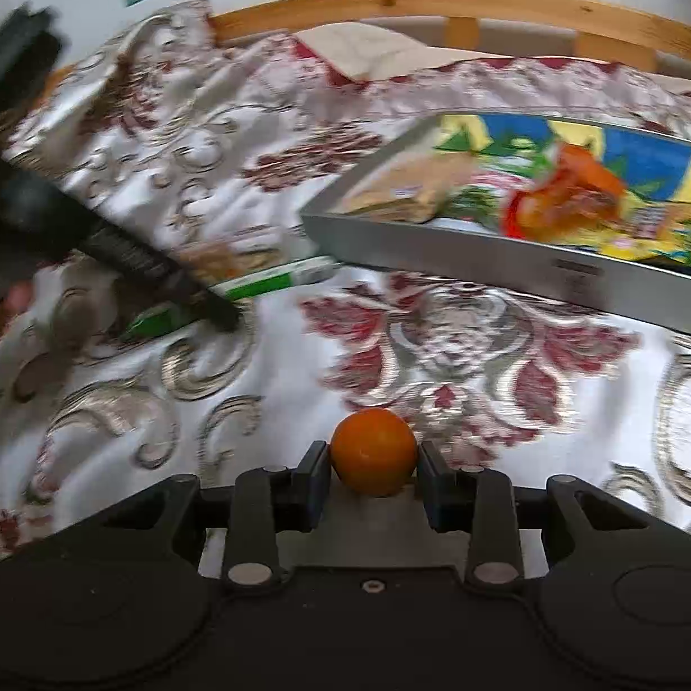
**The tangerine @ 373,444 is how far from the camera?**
13.6 centimeters

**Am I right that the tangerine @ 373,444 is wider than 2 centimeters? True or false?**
true

